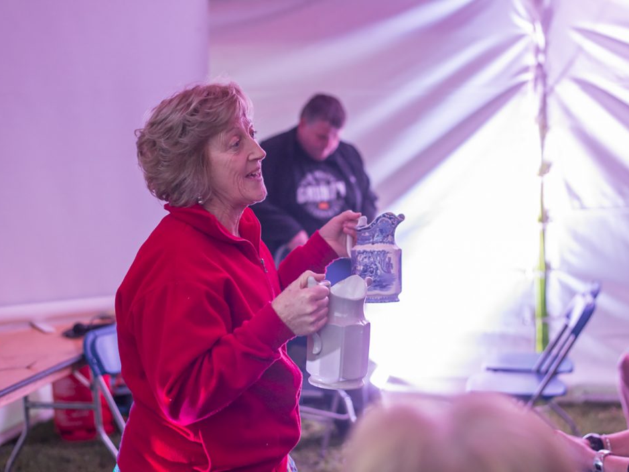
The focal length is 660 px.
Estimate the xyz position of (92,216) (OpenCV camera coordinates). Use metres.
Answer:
(-1.18, -0.10, 3.51)

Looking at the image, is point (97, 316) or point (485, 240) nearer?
point (97, 316)

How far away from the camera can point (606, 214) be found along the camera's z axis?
13.4 ft

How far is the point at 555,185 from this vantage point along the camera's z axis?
4123mm

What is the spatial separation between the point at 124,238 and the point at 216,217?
7.75ft

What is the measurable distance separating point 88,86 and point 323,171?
4.25 feet

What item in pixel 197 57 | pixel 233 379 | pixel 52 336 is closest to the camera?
pixel 233 379

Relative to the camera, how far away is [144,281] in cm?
119

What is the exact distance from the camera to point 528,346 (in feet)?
13.7

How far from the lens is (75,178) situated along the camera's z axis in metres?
3.43

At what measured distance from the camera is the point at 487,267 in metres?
4.16

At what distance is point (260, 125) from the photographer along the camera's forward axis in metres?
4.00

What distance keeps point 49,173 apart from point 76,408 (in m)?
1.19

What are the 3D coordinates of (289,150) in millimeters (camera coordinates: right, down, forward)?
(-130, -448, 3485)

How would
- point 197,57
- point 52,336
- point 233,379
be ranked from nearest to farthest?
point 233,379
point 52,336
point 197,57

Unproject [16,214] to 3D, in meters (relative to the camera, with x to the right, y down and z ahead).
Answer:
(-1.49, -0.11, 3.29)

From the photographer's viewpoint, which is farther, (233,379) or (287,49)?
(287,49)

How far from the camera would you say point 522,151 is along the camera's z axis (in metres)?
4.13

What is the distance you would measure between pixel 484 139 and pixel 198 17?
6.08 feet

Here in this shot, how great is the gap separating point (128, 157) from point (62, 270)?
689 millimetres

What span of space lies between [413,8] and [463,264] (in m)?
1.59

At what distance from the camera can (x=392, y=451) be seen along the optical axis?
26.2 inches
